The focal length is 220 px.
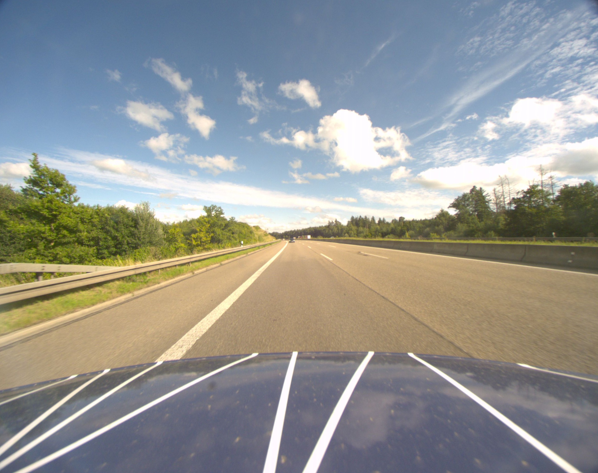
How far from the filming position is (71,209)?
11.2 m

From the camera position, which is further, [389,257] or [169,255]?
[169,255]

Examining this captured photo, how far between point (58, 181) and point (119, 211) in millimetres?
30708

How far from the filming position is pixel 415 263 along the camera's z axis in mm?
12042

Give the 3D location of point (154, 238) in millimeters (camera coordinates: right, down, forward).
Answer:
(-25601, 458, 39250)

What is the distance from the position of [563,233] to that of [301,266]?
258ft

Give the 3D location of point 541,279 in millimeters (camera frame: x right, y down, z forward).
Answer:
(7816, 1386, 7348)

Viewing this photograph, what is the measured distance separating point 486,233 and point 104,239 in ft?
325

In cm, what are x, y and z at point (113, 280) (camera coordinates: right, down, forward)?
(-553, 132, 658)

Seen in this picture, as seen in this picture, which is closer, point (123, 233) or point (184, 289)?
point (184, 289)

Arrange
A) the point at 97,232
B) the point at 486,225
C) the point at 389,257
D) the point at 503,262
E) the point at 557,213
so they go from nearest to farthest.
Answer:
1. the point at 503,262
2. the point at 389,257
3. the point at 97,232
4. the point at 557,213
5. the point at 486,225

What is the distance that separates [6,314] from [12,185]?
2049 inches

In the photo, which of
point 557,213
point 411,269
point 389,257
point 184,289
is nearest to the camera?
point 184,289

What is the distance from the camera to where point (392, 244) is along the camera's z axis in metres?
25.3

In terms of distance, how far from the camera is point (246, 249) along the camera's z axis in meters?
27.3

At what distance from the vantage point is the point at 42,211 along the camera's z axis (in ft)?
32.6

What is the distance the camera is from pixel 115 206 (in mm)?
37750

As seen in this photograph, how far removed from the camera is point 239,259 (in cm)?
1915

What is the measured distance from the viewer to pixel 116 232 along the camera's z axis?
35.3 metres

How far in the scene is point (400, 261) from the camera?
43.4ft

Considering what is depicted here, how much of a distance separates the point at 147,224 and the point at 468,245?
43511 mm

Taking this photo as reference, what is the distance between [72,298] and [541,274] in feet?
48.6

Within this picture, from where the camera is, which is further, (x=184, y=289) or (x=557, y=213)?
(x=557, y=213)
